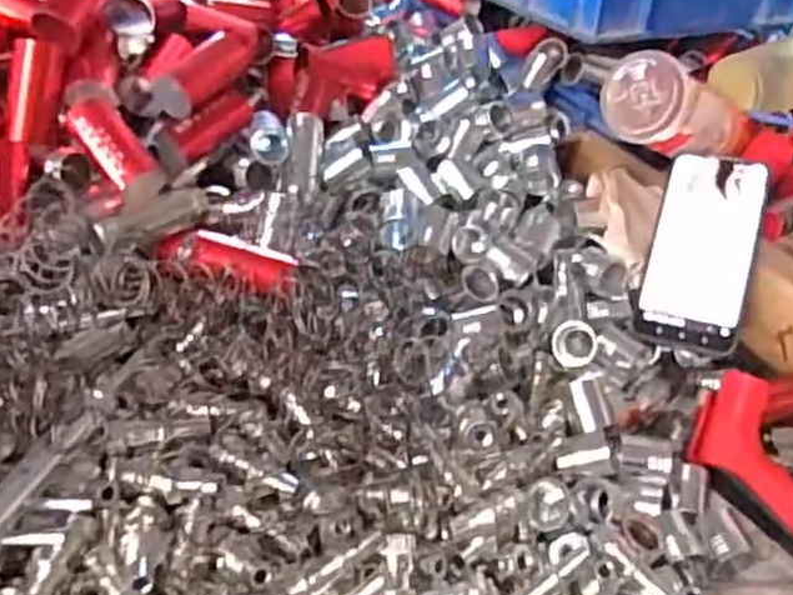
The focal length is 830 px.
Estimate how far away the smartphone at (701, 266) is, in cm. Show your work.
Opposite edges: (723, 159), (680, 349)
True size across the view ≈ 14.5 cm
Size in pixels = √((723 - 680)² + (349 - 159)²) = 195 px
Distance from the camera = focal length × true size / size in pixels = 830 × 14.5 / 195 = 61.7 cm
